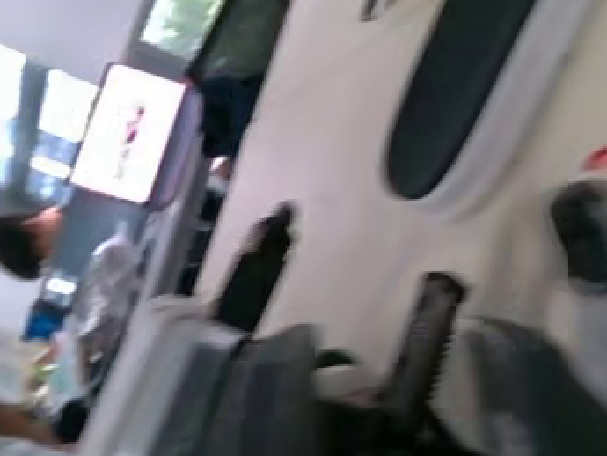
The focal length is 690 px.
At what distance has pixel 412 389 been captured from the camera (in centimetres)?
18.4

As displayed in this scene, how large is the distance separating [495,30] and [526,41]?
2.0 centimetres

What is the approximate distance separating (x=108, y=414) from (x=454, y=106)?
0.689ft

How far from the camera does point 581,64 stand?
27.3 cm

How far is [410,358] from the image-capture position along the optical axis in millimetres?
188

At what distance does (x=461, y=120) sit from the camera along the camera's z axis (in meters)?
0.30

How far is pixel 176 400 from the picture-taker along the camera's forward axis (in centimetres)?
15.9

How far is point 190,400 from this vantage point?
0.16 m

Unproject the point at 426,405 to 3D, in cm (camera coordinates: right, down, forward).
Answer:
(3.4, 4.9, 18.5)

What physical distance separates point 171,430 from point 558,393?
4.06 inches

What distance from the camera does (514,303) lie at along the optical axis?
0.26 m

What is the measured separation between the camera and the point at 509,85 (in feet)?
0.93

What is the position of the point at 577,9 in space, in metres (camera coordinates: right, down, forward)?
(0.110, -0.087, 0.276)

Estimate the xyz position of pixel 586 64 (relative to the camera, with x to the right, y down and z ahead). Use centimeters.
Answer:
(11.2, -6.4, 27.0)

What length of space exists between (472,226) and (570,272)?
0.416ft

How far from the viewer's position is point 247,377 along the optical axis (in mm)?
83

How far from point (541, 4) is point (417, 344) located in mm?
165

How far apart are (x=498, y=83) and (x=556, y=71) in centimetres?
2.4
